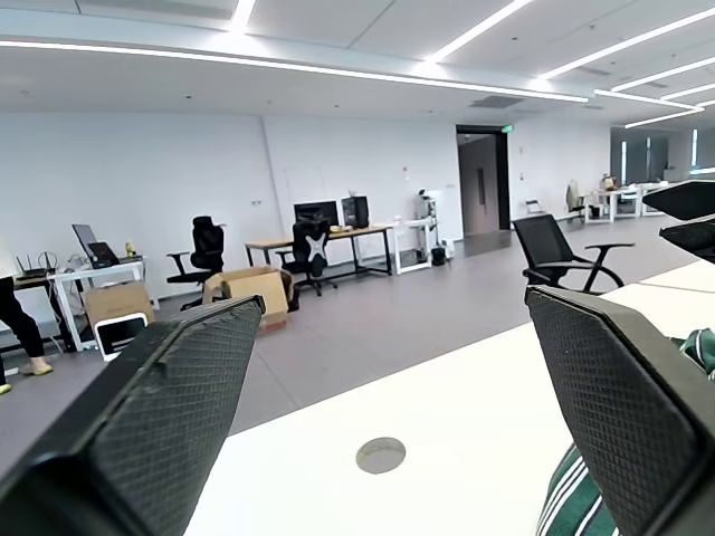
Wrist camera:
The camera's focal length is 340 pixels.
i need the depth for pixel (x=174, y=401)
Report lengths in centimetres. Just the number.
6.1
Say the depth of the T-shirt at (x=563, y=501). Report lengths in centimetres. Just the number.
24.8
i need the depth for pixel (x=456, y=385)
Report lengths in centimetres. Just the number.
49.4
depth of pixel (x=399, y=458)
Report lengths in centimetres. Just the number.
36.7
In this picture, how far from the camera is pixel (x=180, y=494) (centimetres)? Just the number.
6.2
